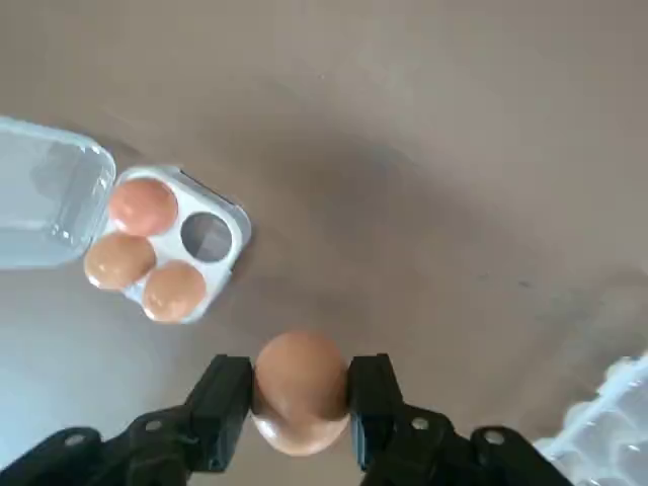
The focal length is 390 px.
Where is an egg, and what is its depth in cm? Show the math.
Position in the image: (119, 258)
Endpoints: (103, 237), (133, 282)
Size in pixels = √((133 − 103)² + (282 − 237)²) = 54 px
Physical size ≈ 3.9 cm
Depth = focal length × physical size / size in pixels = 390 × 3.9 / 54 = 28.2 cm
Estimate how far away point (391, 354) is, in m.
0.34
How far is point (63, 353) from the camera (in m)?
0.38
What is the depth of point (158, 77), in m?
0.29
